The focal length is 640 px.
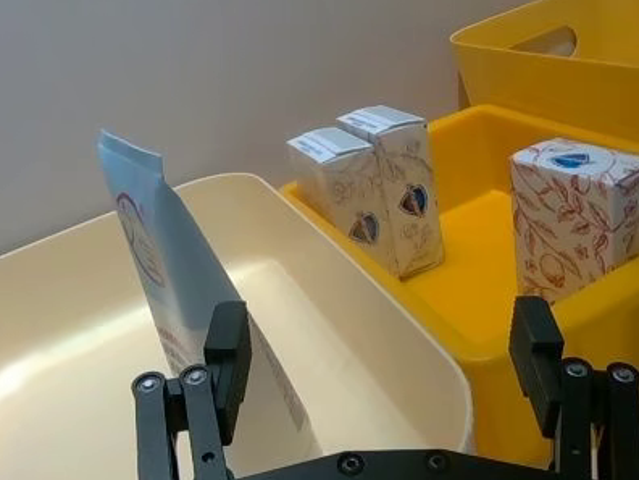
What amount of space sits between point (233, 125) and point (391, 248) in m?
0.160

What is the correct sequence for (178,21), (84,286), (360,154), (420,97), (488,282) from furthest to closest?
(420,97) > (84,286) > (178,21) > (488,282) > (360,154)

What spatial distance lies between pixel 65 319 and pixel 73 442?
11.5 cm

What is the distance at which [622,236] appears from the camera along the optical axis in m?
0.256

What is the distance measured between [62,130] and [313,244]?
20.1 centimetres

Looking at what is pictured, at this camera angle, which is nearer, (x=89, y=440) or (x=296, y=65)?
(x=89, y=440)

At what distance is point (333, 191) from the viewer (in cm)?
37.0

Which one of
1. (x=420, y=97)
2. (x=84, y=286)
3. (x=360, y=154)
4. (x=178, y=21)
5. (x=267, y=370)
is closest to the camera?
(x=267, y=370)

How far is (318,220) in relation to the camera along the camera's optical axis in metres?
0.375

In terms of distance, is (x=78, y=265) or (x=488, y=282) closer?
(x=488, y=282)

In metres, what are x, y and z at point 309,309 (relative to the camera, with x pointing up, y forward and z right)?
(-0.044, 0.412, -0.006)

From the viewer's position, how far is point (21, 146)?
16.93 inches

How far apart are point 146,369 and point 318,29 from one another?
0.268m

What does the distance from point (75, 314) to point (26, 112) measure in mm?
145

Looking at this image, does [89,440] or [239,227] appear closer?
[89,440]

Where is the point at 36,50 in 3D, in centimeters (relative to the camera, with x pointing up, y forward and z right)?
(12.2, 41.3, -18.2)

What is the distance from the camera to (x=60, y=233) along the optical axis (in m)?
0.456

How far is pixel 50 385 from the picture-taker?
1.433 feet

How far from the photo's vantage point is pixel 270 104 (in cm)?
47.6

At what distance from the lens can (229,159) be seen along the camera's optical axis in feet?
1.577

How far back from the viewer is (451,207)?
48.2 cm

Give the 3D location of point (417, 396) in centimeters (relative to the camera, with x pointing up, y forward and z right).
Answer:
(-6.7, 27.6, 4.2)

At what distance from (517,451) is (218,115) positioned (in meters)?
0.311
